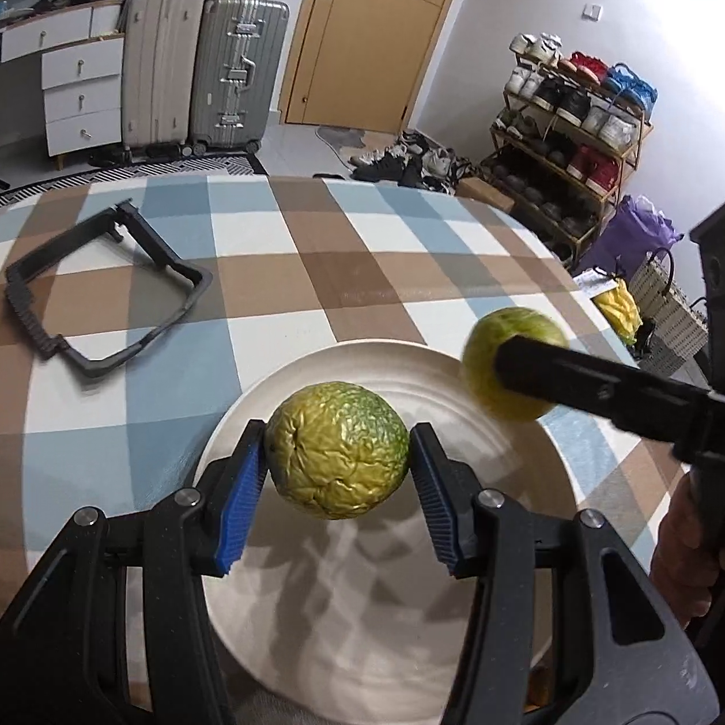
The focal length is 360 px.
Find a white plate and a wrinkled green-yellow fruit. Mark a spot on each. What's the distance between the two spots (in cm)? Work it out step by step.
White plate: at (347, 616), depth ≈ 11.8 cm
Wrinkled green-yellow fruit: at (337, 448), depth ≈ 10.0 cm
Difference across the image ≈ 8.9 cm
Depth difference = 11.8 - 10.0 = 1.8 cm
Total distance = sqrt(difference across the image^2 + depth difference^2) = sqrt(8.9^2 + 1.8^2) = 9.1 cm
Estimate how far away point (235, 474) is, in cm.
8.5
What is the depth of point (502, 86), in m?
1.466
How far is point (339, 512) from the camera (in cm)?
9.8
